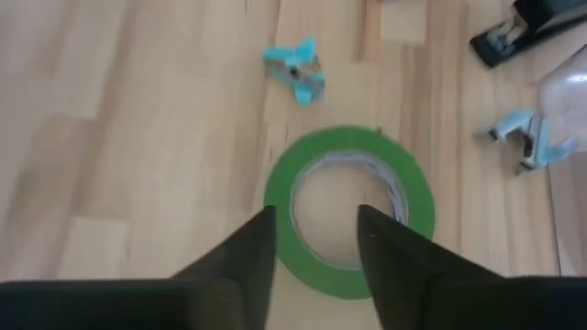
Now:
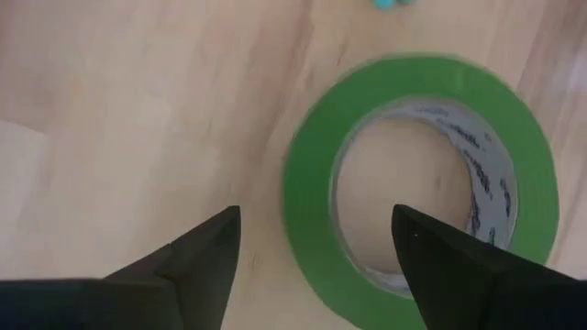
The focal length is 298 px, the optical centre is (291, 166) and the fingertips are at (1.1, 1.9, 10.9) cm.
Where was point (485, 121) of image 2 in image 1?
[378, 158]
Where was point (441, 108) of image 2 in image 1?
[351, 154]
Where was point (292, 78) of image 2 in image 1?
[260, 154]
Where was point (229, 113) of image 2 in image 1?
[227, 183]
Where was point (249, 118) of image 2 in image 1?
[240, 183]
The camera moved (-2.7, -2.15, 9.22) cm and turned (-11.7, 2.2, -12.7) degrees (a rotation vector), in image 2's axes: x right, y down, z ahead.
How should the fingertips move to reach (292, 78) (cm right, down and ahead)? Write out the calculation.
In image 1: (260, 154)
Lens distortion: small
Corrected for the turn = (260, 154) rotated by (11.7, -2.2, 12.7) degrees = (258, 84)
Disparity in x = 258 - 292 = -34 px
Pixels from centre = 258 - 291 = -33 px
Depth = (focal length × move right - pixels from centre × move ahead) / disparity = (298 × (-2.7) - (-33) × 9.22) / (-34) = (-804.6 - (-304.26)) / (-34) = -500.34 / (-34) = 14.7 cm
Right of the camera = (x - centre x) × depth / focal length = (292 - 291) × 14.7 / 298 = 0.0 cm
Down from the camera = (y - centre y) × depth / focal length = (78 - 166) × 14.7 / 298 = -4.3 cm
Offset = (right, down, depth) - fingertips = (0.0, -4.3, 14.7) - (1.1, 1.9, 10.9) = (-1.1, -6.2, 3.8) cm
Between the fingers? no
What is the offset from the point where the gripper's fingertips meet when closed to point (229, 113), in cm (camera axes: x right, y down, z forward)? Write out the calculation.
In image 1: (227, 183)
Lens distortion: small
Corrected for the turn = (227, 183) rotated by (11.7, -2.2, 12.7) degrees = (219, 106)
Disparity in x = 219 - 229 = -10 px
Pixels from centre = 219 - 291 = -72 px
Depth = (focal length × move right - pixels from centre × move ahead) / disparity = (298 × (-2.7) - (-72) × 9.22) / (-10) = (-804.6 - (-663.84)) / (-10) = -140.76 / (-10) = 14.1 cm
Right of the camera = (x - centre x) × depth / focal length = (229 - 291) × 14.1 / 298 = -2.9 cm
Down from the camera = (y - centre y) × depth / focal length = (113 - 166) × 14.1 / 298 = -2.5 cm
Offset = (right, down, depth) - fingertips = (-2.9, -2.5, 14.1) - (1.1, 1.9, 10.9) = (-4.0, -4.4, 3.2) cm
Between the fingers? no
